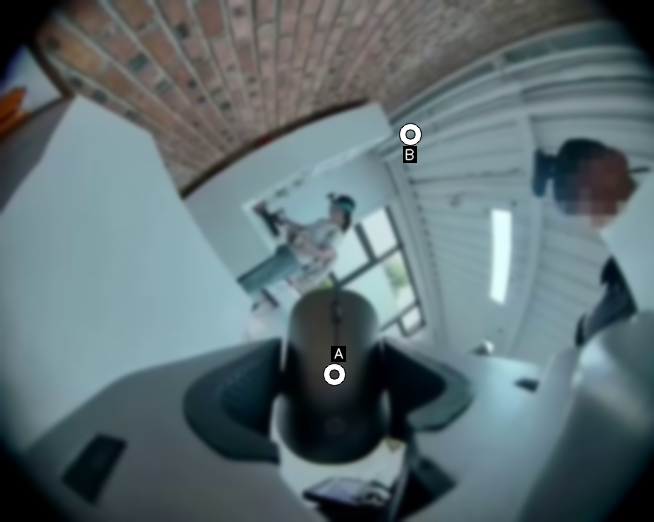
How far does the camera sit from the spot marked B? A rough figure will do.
I'd estimate 1.5 m.
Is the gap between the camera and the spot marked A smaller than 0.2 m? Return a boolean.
true
